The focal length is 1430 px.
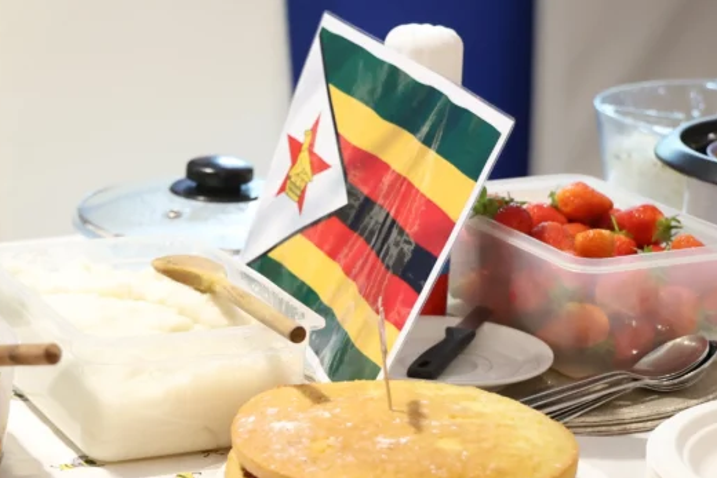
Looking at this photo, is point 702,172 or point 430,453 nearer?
point 430,453

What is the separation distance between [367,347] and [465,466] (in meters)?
0.25

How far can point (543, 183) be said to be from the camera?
4.87 ft

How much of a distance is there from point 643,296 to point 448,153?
0.22 m

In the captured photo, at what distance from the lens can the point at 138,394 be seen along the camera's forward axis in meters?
1.02

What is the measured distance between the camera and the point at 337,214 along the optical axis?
124cm

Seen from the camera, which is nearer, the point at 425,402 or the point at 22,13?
the point at 425,402

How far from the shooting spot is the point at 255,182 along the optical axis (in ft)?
4.90

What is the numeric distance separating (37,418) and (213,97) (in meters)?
1.18

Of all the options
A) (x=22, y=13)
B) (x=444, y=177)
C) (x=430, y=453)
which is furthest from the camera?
(x=22, y=13)

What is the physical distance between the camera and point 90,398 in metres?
1.02

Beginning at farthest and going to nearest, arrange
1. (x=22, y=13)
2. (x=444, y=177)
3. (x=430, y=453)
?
1. (x=22, y=13)
2. (x=444, y=177)
3. (x=430, y=453)

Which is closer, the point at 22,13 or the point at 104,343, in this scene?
the point at 104,343

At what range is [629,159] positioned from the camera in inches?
63.4

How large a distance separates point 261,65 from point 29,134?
0.38m

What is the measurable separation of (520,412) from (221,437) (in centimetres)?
22

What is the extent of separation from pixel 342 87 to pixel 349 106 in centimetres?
3

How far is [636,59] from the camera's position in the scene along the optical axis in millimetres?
2833

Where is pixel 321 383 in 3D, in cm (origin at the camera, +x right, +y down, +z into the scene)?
(-3, 11, 106)

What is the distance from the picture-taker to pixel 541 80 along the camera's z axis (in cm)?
276

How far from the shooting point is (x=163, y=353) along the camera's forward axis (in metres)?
1.03

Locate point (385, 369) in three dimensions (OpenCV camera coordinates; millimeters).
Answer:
(19, 93, 1019)

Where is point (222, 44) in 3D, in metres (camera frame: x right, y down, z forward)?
(-0.21, -0.30, 2.23)
